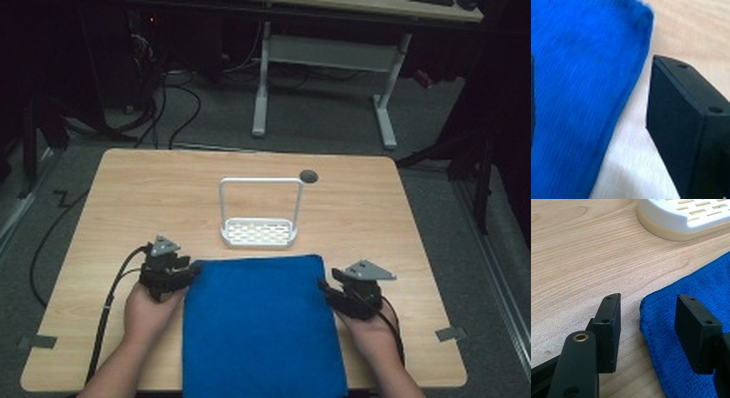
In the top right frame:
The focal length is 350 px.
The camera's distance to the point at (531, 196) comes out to 12 cm.
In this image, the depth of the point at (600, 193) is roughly 13 cm.
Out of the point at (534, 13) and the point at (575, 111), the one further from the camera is the point at (534, 13).
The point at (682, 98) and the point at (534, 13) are 11 cm apart.
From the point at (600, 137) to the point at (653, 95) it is 4 cm.
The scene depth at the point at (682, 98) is 9 cm.
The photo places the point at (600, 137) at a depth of 14 cm.
